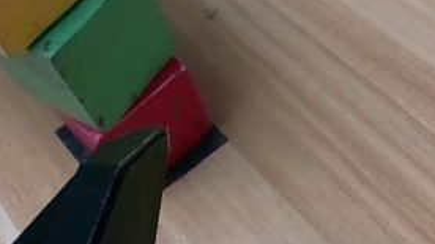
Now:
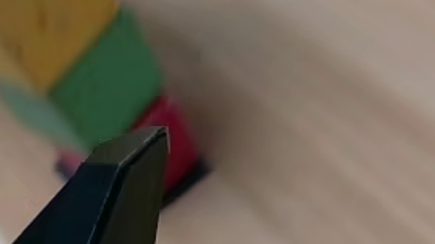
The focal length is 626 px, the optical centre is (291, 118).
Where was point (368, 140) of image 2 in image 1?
[390, 110]
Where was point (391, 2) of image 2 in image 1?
out of view
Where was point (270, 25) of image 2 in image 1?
out of view
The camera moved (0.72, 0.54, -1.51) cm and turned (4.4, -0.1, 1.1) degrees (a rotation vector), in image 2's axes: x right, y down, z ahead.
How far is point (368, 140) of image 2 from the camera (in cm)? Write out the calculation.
Same point in image 1: (390, 110)
Lens distortion: small
With the camera's turn undone = (390, 110) rotated by (-4.4, 0.1, -1.1) degrees = (392, 156)
Disparity in x = 392 - 368 = 24 px
Pixels from centre = 392 - 291 = 101 px
Depth = (focal length · move right - pixels from centre · move ahead) / disparity = (626 · 0.72 - 101 · (-1.51)) / 24 = (450.72 - (-152.51)) / 24 = 603.23 / 24 = 25.1 cm
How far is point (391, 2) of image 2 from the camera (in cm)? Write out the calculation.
Same point in image 1: out of view, so can't triangulate
Depth by eye ≈ 29.7 cm
